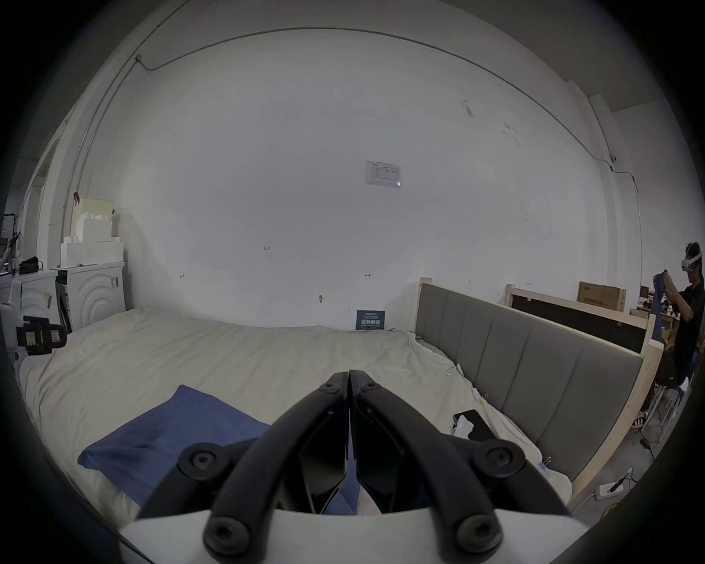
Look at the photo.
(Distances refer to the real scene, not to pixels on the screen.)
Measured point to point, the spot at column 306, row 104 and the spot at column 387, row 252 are 116 centimetres apart.
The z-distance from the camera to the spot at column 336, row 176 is 115 centimetres.
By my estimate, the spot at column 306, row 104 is 105 centimetres from the camera.
